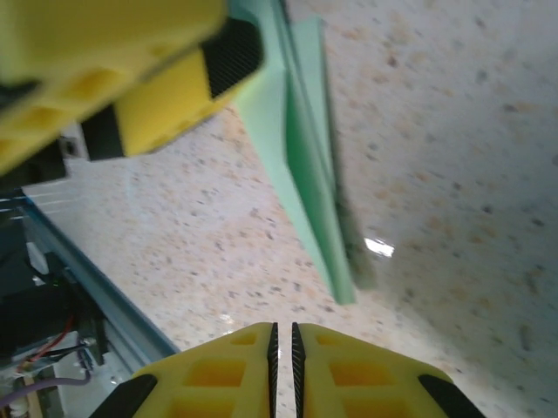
Quick one: how much further out is the point at <236, 183> than the point at <22, 39>? (Unit: inches) No need to be exact. Just the number. -> 4
Compute the depth of the point at <145, 160> in camera coordinates. (Unit: inches) No need to be exact. Just the number. -> 8
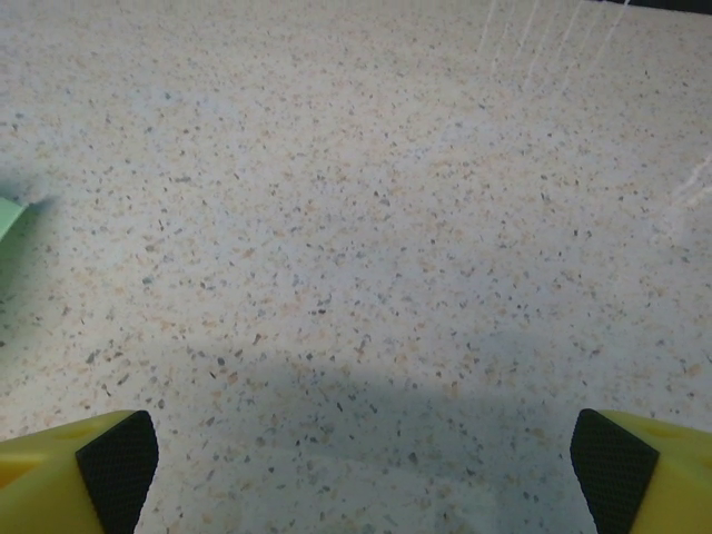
Quick one: how much further out is the point at <594, 125> than the point at <609, 501>? (Unit: inches) No need to be exact. Just the number. -> 7
Compute the depth of the point at <374, 293> in camera coordinates. (Unit: inches) No need to be exact. Just the number. -> 7
